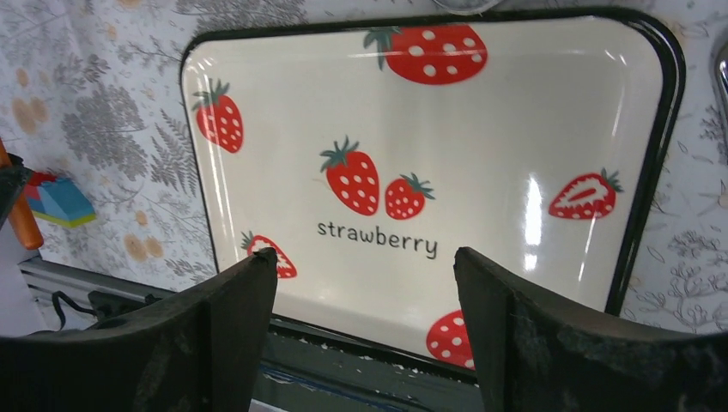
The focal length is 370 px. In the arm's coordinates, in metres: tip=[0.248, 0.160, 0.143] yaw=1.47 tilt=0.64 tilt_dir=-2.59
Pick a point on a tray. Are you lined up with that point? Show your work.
Tray: pixel (405, 139)
Where the gripper would land if lowered straight down: (447, 170)
Offset right in the picture ~ -0.032 m
Offset up in the picture ~ 0.021 m
Picture right, in the arm's axes = (cos(yaw), sin(yaw)) = (cos(1.47), sin(1.47)) = (0.101, 0.995)
Picture up, in the arm's axes = (-sin(yaw), cos(yaw)) = (-0.995, 0.101)
Move = offset right * picture right + offset up * picture up = -0.032 * (0.101, 0.995) + 0.021 * (-0.995, 0.101) = (-0.024, -0.030) m
New position = tip + move = (0.248, 0.160) + (-0.024, -0.030) = (0.224, 0.130) m
Distance to move = sqrt((-0.024)**2 + (-0.030)**2) = 0.038 m
Lined up (within 0.02 m)? 0.038 >= 0.02, so no
